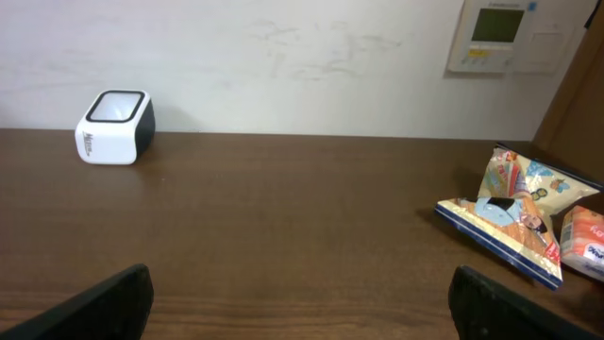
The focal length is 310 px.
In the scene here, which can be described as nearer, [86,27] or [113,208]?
[113,208]

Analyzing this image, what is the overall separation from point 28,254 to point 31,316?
0.090 m

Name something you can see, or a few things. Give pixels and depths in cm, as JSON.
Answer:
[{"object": "colourful bag", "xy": [514, 212], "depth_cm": 33.5}, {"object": "scanner", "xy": [116, 127], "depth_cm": 46.9}, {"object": "small orange pack", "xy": [584, 240], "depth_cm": 33.2}, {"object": "wall control panel", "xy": [498, 34], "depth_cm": 54.8}]

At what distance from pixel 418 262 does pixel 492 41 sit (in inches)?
17.94

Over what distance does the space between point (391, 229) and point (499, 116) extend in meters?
0.438

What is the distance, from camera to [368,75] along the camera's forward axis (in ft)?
1.908

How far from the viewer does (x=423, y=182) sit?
49.0 cm

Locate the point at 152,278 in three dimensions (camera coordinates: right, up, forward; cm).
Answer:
(-14.5, -10.8, 30.1)

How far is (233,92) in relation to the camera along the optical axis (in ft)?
1.922

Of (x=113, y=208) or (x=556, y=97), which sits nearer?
(x=113, y=208)

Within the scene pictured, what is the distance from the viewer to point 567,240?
13.48 inches

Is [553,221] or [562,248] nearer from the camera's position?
[562,248]

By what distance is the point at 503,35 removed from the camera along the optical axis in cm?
54.8

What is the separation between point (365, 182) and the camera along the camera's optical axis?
0.481 meters

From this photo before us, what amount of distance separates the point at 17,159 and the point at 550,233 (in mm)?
750

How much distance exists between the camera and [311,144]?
23.53 inches

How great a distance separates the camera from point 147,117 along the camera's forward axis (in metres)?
0.533

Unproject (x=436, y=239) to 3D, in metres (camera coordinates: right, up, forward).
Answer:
(0.167, -0.086, 0.372)
